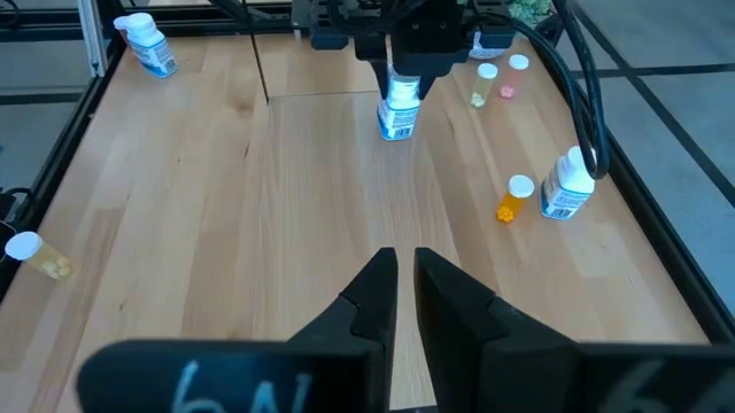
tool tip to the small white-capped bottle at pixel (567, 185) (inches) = 14.4
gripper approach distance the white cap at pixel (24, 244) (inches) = 8.6
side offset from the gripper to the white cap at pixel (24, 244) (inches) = 13.2 to the left
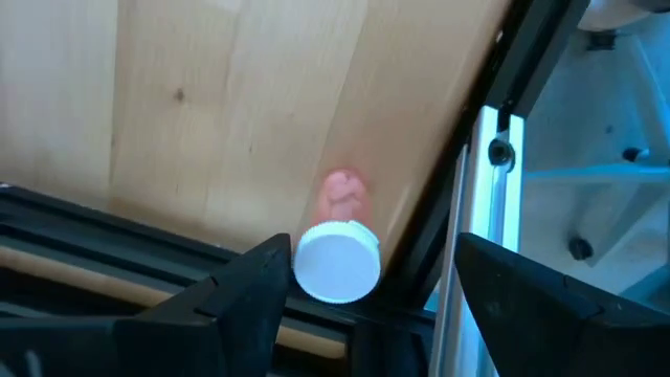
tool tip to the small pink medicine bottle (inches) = 0.5
